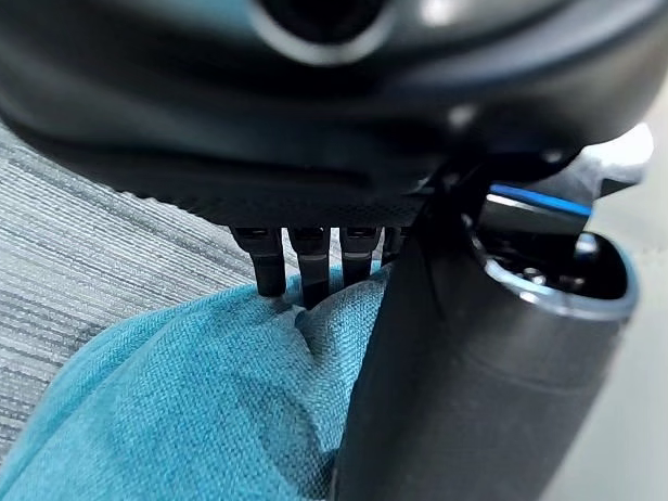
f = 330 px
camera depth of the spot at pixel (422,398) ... 6.6 centimetres
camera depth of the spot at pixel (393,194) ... 6.9 centimetres
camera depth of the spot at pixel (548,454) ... 6.4 centimetres
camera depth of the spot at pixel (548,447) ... 6.3 centimetres
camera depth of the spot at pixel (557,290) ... 5.5 centimetres
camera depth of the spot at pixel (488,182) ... 5.8 centimetres
